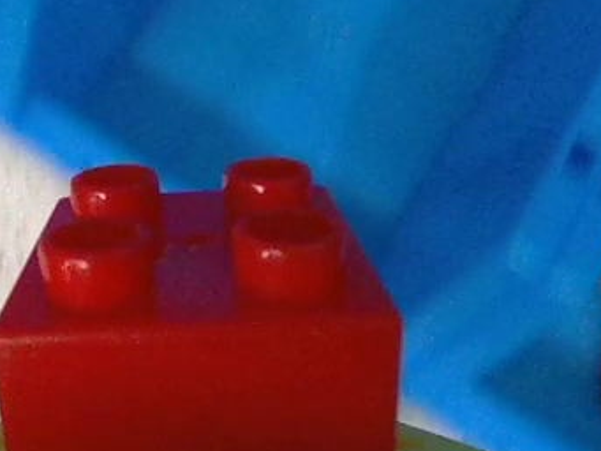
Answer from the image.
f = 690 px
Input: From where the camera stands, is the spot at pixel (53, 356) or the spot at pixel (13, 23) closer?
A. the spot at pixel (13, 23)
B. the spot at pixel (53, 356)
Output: B
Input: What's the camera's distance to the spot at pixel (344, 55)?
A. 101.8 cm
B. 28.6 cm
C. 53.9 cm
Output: B
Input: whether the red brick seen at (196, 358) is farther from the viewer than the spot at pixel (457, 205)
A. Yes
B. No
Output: B
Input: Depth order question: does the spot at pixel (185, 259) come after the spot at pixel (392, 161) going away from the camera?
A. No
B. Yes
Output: A
